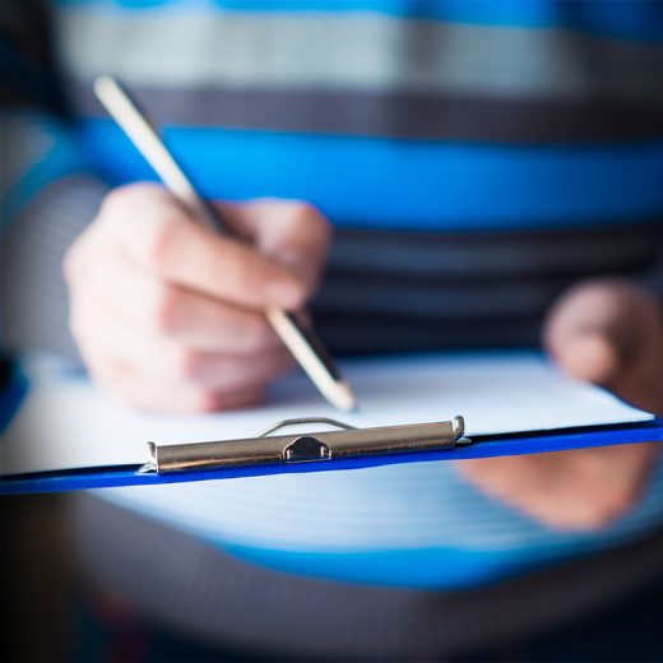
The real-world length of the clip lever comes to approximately 106 millimeters.
